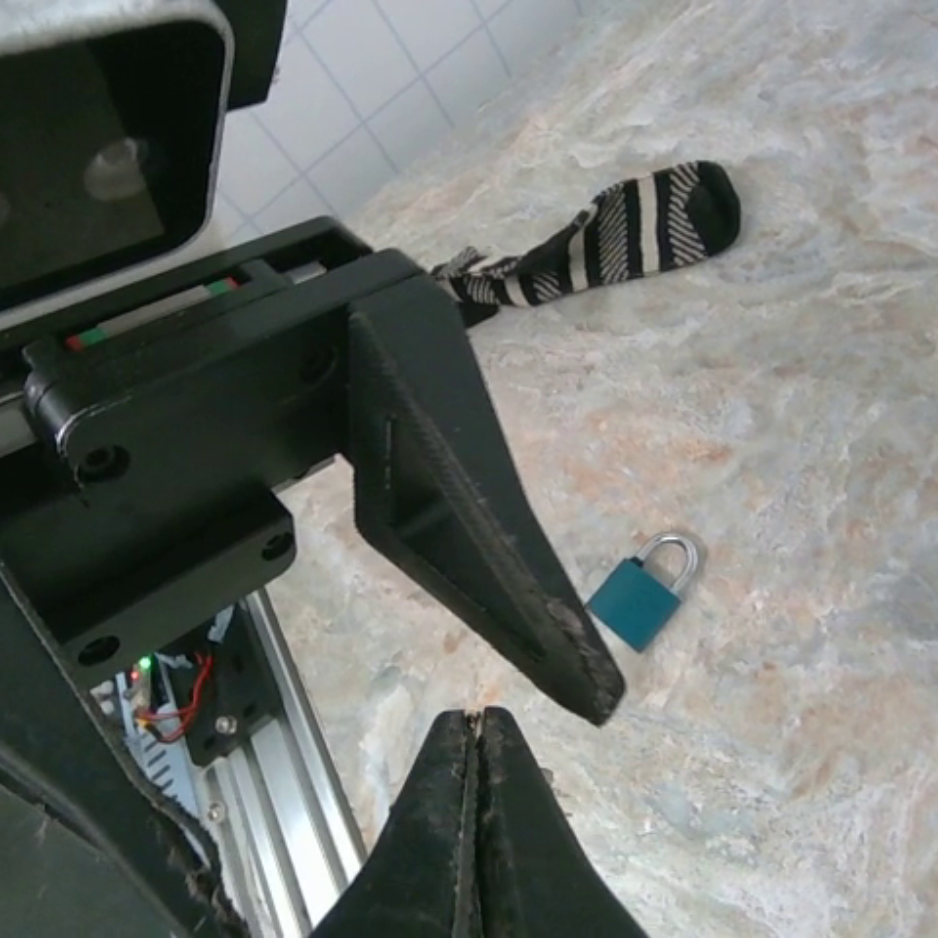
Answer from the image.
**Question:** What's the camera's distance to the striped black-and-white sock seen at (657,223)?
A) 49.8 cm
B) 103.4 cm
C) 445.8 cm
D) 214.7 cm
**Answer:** A

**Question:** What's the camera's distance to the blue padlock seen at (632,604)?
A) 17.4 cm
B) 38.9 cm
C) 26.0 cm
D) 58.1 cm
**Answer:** B

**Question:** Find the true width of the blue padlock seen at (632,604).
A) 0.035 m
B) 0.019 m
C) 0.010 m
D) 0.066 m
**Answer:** A

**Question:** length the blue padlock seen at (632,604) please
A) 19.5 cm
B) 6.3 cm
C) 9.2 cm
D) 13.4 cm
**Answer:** B

